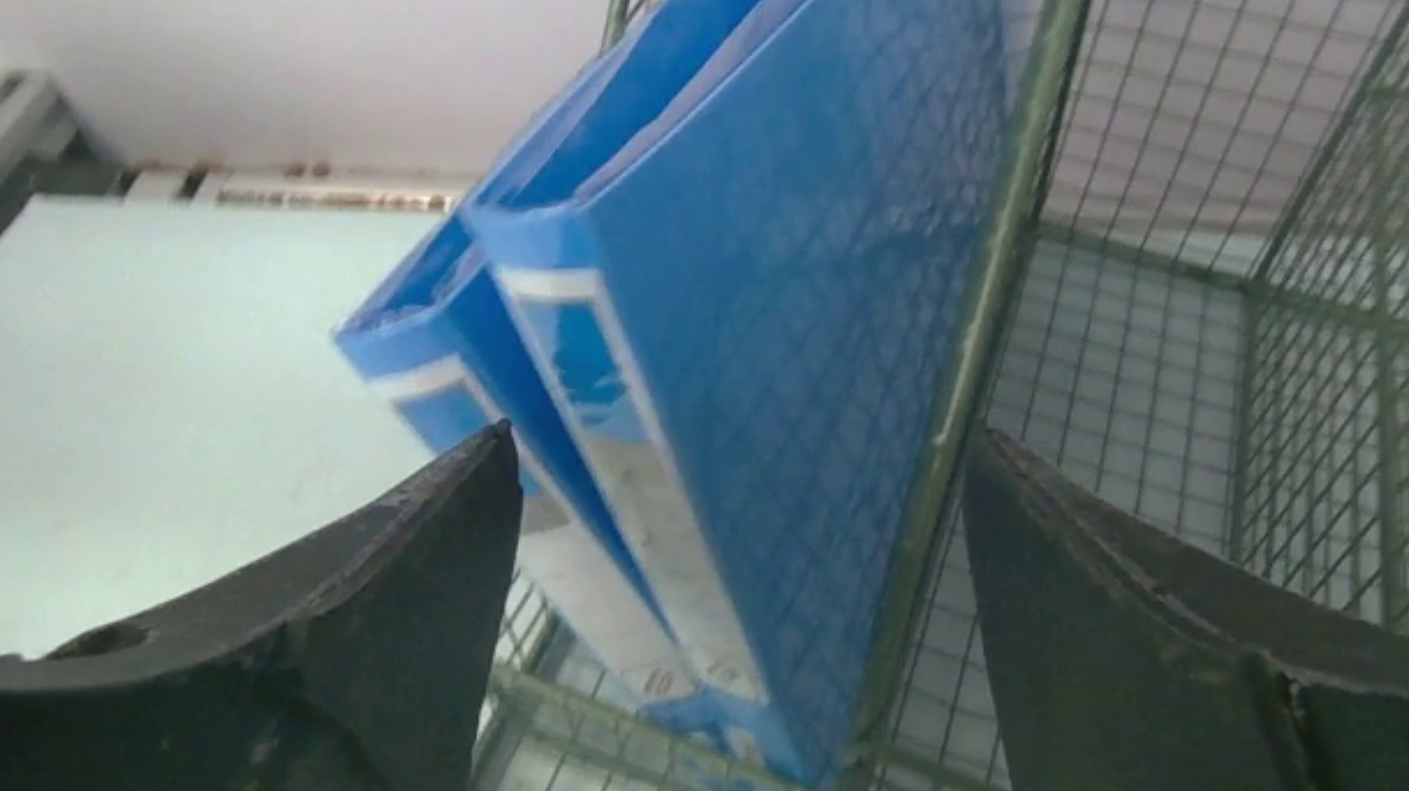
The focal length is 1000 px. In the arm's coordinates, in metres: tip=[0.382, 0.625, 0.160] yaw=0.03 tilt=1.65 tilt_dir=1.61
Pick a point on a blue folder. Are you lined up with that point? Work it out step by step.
Blue folder: pixel (725, 218)
Where the gripper would land, going straight down: (739, 478)
Gap right in the image ≈ -0.003 m
Gap up in the image ≈ 0.021 m
Image right, in the arm's axes = (cos(yaw), sin(yaw)) = (cos(0.03), sin(0.03)) = (1.000, 0.030)
Image up, in the arm's axes = (-sin(yaw), cos(yaw)) = (-0.030, 1.000)
Move = gap right × image right + gap up × image up = -0.003 × (1.000, 0.030) + 0.021 × (-0.030, 1.000) = (-0.004, 0.021) m
Target = tip + move = (0.382, 0.625) + (-0.004, 0.021) = (0.378, 0.646) m
Distance to move = √((-0.004)² + 0.021²) = 0.021 m
Lined up (within 0.02 m)? 0.021 ≥ 0.02, so no
